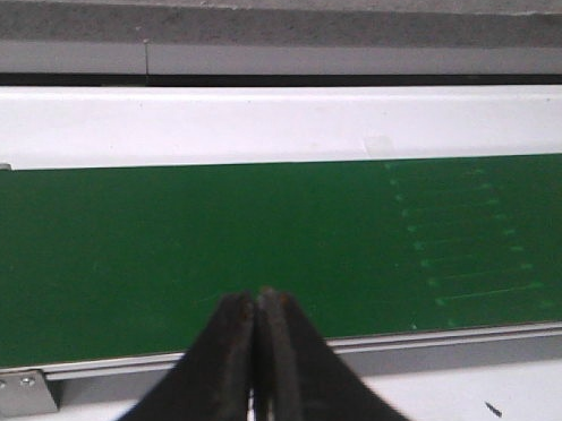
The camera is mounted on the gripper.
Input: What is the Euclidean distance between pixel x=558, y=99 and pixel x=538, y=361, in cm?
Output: That's roughly 33.5 centimeters.
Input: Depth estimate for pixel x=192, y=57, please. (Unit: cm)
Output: Pixel x=192, y=57 sits about 54.4 centimeters away.
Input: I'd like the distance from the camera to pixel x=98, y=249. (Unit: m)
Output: Looks like 0.360 meters.
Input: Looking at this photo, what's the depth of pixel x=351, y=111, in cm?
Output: About 57.9 centimeters from the camera.
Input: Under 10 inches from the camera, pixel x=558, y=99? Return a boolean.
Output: false
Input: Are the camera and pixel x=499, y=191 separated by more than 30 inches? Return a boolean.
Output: false
